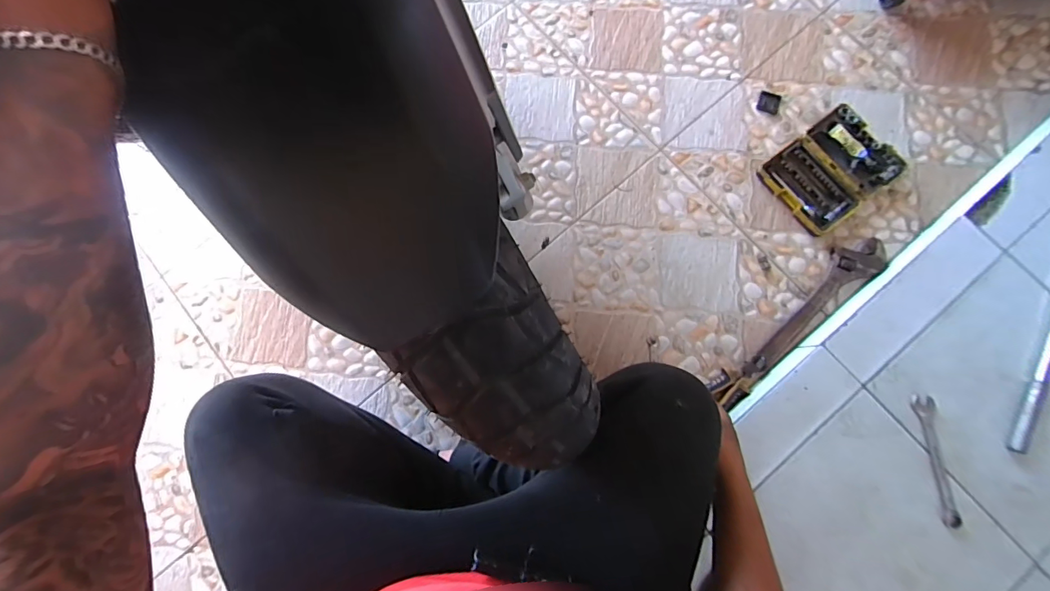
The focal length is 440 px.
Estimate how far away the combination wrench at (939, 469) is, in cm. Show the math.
Opposite edges: (920, 395), (956, 528)
Physical size across the view ≈ 18.9 cm
Size in pixels = √((956 − 920)² + (528 − 395)²) = 138 px
Depth = focal length × physical size ÷ size in pixels = 440 × 18.9 ÷ 138 = 60.3 cm
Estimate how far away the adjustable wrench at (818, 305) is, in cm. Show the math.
Opposite edges: (740, 370), (883, 245)
Physical size across the view ≈ 30.6 cm
Size in pixels = √((883 − 740)² + (370 − 245)²) = 190 px
Depth = focal length × physical size ÷ size in pixels = 440 × 30.6 ÷ 190 = 70.9 cm
